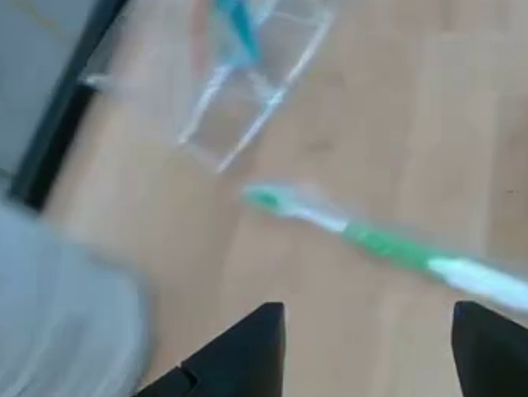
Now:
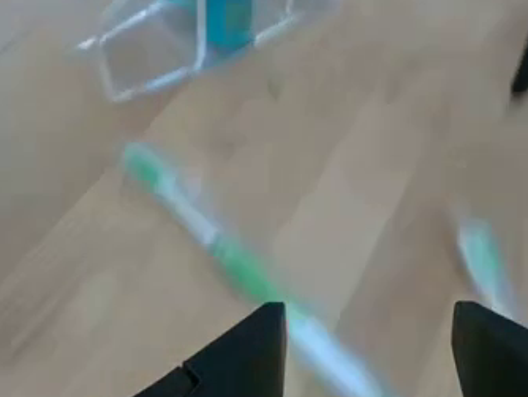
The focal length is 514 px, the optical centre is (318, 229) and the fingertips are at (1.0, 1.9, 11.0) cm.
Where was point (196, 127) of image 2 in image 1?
[290, 147]
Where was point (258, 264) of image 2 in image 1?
[391, 232]
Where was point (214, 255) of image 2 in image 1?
[353, 239]
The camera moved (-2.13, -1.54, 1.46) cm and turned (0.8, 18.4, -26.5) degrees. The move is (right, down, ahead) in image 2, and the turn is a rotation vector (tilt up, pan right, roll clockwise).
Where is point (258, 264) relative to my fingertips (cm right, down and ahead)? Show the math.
Match in image 1: (391, 232)
Lens distortion: small
Without the rotation = (391, 232) rotated by (-0.8, -18.4, 26.5) degrees = (220, 234)
Shift in x = 220 - 258 = -38 px
Pixels from centre = 220 - 318 = -98 px
Depth = (focal length * move right - pixels from centre * move ahead) / shift = (514 * (-2.13) - (-98) * 1.46) / (-38) = (-1094.82 - (-143.08)) / (-38) = -951.74 / (-38) = 25.0 cm
Right of the camera = (x - centre x) * depth / focal length = (258 - 318) * 25.0 / 514 = -2.9 cm
Down from the camera = (y - centre y) * depth / focal length = (264 - 229) * 25.0 / 514 = 1.7 cm
Offset = (right, down, depth) - fingertips = (-2.9, 1.7, 25.0) - (1.0, 1.9, 11.0) = (-3.9, -0.2, 14.0) cm
Between the fingers? no
